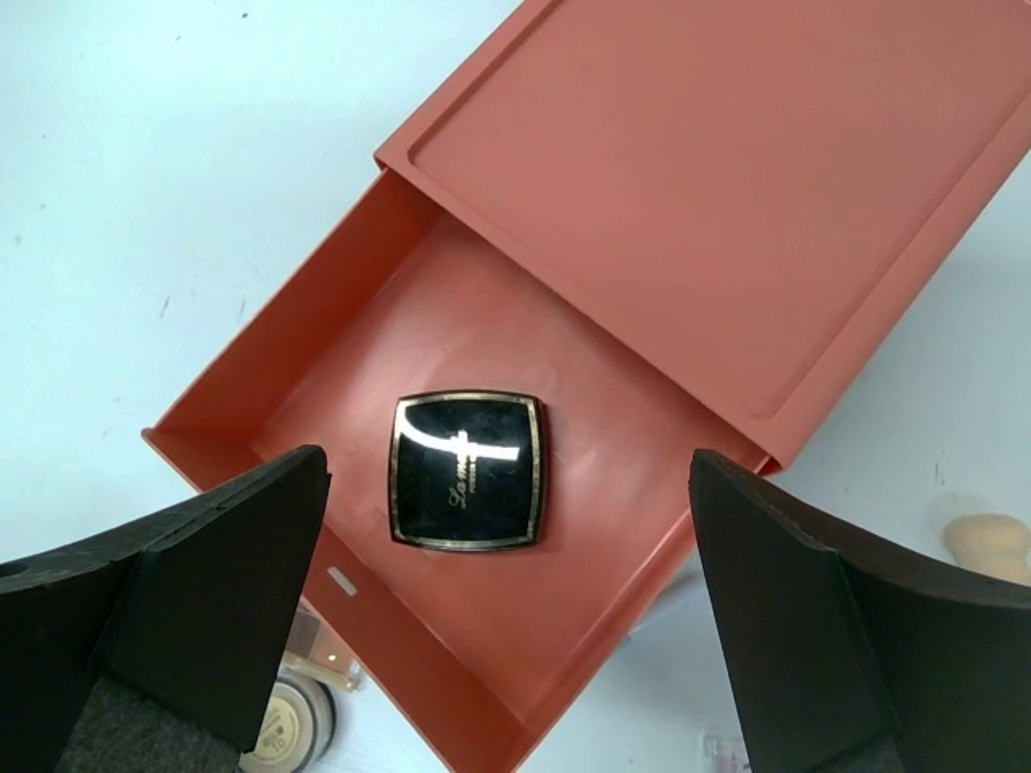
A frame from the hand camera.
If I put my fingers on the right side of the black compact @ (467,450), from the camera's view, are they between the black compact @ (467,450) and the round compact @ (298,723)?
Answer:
no
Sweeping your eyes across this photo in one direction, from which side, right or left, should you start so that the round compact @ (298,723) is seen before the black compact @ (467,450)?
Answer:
left
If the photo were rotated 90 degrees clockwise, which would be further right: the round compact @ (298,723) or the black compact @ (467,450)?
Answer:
the black compact
